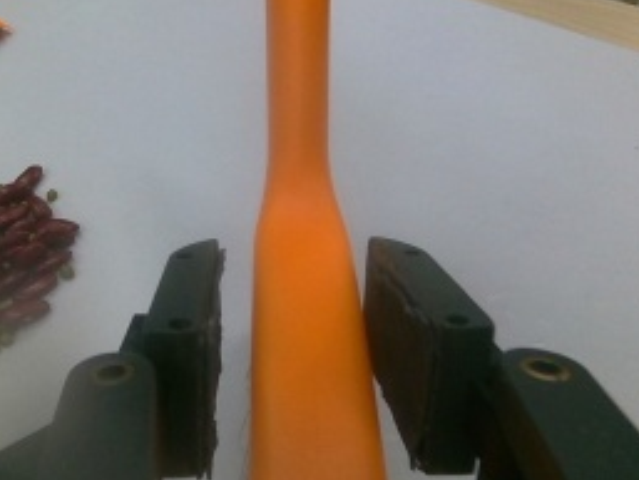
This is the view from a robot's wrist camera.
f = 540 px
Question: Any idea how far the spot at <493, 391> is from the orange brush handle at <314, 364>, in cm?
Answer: About 2.6 cm.

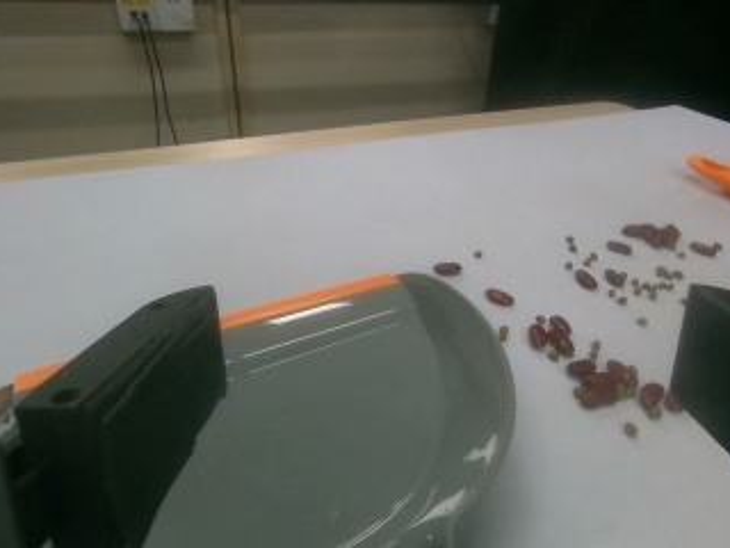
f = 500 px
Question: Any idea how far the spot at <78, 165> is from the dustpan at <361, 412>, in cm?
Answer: About 36.3 cm.

